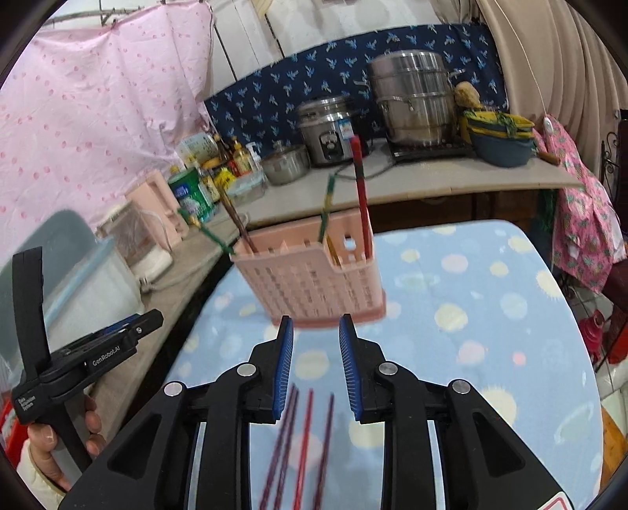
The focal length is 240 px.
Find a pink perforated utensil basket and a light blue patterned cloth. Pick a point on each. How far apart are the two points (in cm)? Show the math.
Pink perforated utensil basket: at (293, 275), depth ≈ 30.2 cm
Light blue patterned cloth: at (478, 310), depth ≈ 27.8 cm
Offset across the image ≈ 25.8 cm
Depth offset = 30.2 - 27.8 = 2.4 cm
Straight-line distance = √(offset across the image² + depth offset²) = √(25.8² + 2.4²) = 25.9 cm
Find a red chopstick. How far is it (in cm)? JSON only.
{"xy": [356, 146], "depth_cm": 18.1}
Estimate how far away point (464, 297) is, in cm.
30.4
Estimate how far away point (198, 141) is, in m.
0.99
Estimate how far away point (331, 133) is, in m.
0.76
